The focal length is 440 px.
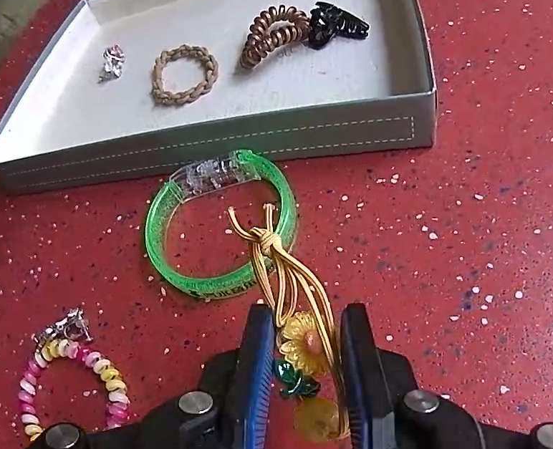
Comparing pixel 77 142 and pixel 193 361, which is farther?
pixel 77 142

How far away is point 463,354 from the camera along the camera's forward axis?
15.3cm

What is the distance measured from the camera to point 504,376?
0.470ft

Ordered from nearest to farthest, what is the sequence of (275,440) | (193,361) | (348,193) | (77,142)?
(275,440) → (193,361) → (348,193) → (77,142)

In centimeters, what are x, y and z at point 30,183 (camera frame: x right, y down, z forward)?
(-16.5, -2.6, 26.1)

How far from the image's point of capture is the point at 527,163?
0.606 feet

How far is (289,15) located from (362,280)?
0.605 ft

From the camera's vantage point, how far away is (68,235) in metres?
0.24

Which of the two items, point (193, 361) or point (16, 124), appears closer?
point (193, 361)

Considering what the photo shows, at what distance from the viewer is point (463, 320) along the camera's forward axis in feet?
0.52

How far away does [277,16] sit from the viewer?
26.8 centimetres

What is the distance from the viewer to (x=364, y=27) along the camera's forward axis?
0.807ft

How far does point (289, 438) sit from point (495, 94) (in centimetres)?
19.8

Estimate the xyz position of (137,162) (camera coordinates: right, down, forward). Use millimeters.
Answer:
(-77, -33, 234)

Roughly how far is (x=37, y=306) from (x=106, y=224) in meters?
0.06

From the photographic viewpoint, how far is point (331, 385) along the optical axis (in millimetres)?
111

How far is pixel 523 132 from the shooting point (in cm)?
19.4

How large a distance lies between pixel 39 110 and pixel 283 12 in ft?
0.68

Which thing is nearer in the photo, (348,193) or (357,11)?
(348,193)

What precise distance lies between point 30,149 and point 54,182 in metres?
0.07

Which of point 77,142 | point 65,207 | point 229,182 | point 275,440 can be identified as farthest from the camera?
point 77,142

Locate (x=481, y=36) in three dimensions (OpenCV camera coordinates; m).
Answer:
(0.127, -0.118, 0.236)

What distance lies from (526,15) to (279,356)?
0.27m
